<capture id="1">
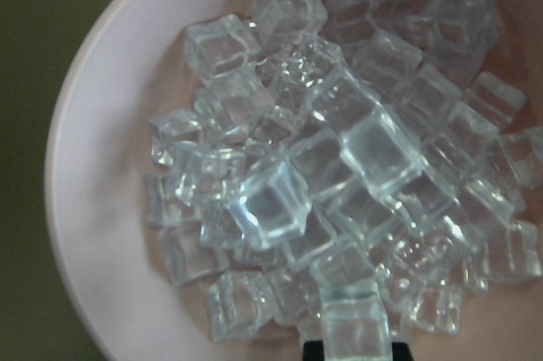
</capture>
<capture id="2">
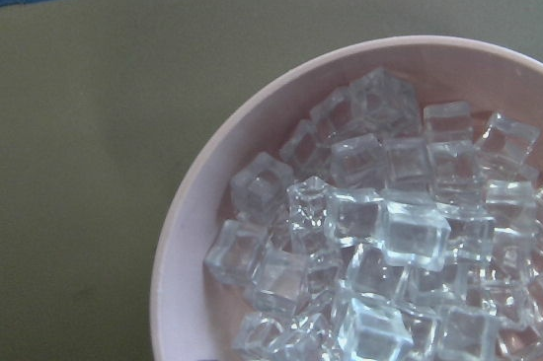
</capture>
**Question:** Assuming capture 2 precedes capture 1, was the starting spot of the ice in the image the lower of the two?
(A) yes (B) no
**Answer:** (A) yes

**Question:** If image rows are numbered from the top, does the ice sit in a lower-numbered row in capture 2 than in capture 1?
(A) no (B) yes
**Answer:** (A) no

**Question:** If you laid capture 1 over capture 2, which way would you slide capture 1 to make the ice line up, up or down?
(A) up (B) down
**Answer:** (B) down

